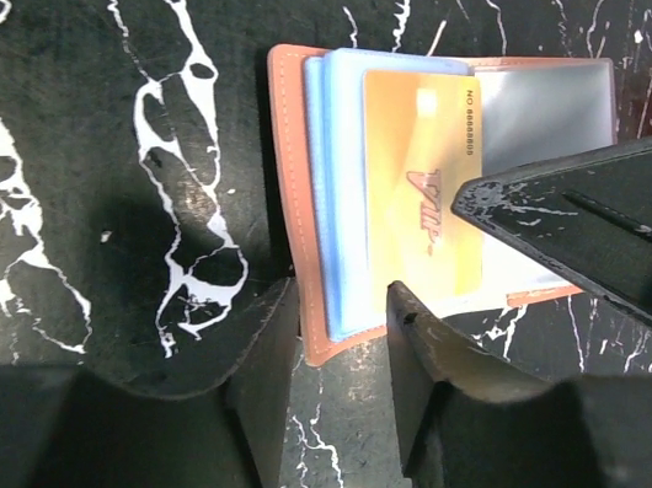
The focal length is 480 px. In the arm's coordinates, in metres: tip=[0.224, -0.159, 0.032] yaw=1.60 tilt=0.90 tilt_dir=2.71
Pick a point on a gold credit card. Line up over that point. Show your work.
Gold credit card: at (425, 212)
Where the gripper would land: (316, 281)
Error right in the picture ≈ 0.041 m
Error up in the picture ≈ 0.023 m
Picture right, in the arm's axes = (cos(yaw), sin(yaw)) = (cos(1.60), sin(1.60)) = (-0.029, 1.000)
Picture up, in the arm's axes = (-sin(yaw), cos(yaw)) = (-1.000, -0.029)
Move = error right · picture right + error up · picture up = 0.041 · (-0.029, 1.000) + 0.023 · (-1.000, -0.029) = (-0.024, 0.040) m
Target = tip + move = (0.224, -0.159) + (-0.024, 0.040) = (0.200, -0.119) m
Distance to move = √((-0.024)² + 0.040²) = 0.047 m
Lined up to begin with (within 0.02 m)? 0.047 ≥ 0.02, so no
